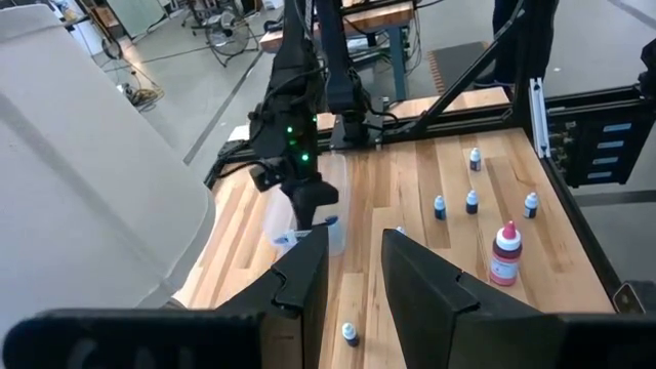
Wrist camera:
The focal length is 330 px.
Question: is the bottle at <506, 245> on the gripper's right side
Answer: Yes.

Question: Distance of the white cap at <346, 328> from the gripper fingertips? Answer in a sentence.
Answer: The gap is 38.3 cm.

Question: The bottle at <506, 245> — depth? Tell me briefly.
Answer: Estimated at 42.8 cm.

Question: Should the gripper go up or down in the onboard camera view so it's aimed squarely at the bottle at <506, 245>? Answer in a sentence.
Answer: I'd say down.

